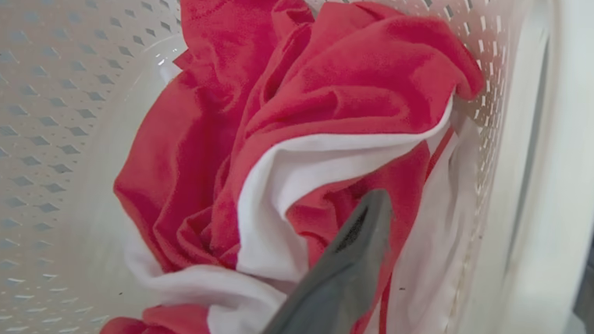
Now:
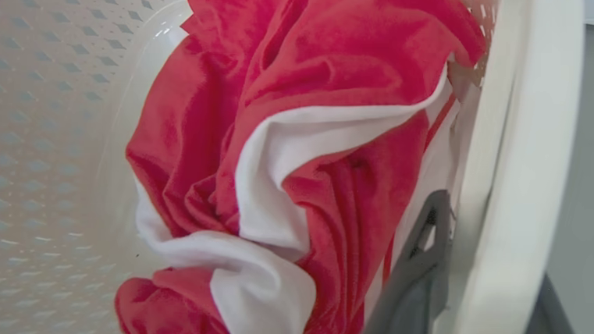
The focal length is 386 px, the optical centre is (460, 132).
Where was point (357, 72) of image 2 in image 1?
moved
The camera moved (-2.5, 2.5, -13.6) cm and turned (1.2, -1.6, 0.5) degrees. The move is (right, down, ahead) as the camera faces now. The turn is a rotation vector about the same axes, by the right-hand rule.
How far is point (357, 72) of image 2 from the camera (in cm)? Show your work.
Same point in image 1: it moved, so can't triangulate
Estimated depth ≈ 13.4 cm
